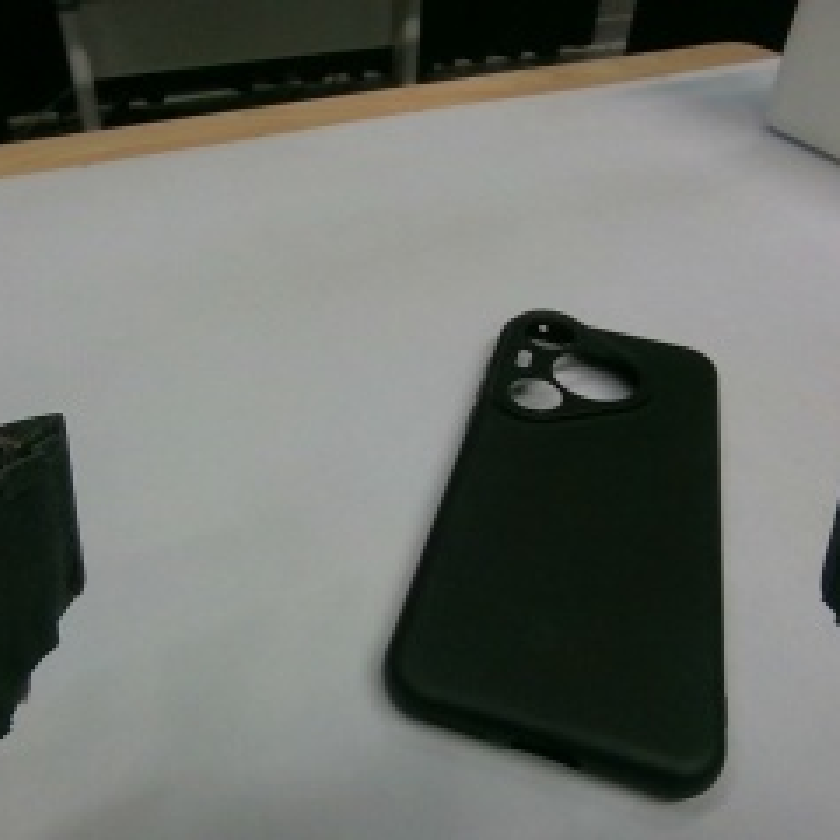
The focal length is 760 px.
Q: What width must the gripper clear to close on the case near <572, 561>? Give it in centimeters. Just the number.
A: 7.6
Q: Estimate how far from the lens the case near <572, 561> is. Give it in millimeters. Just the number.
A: 198
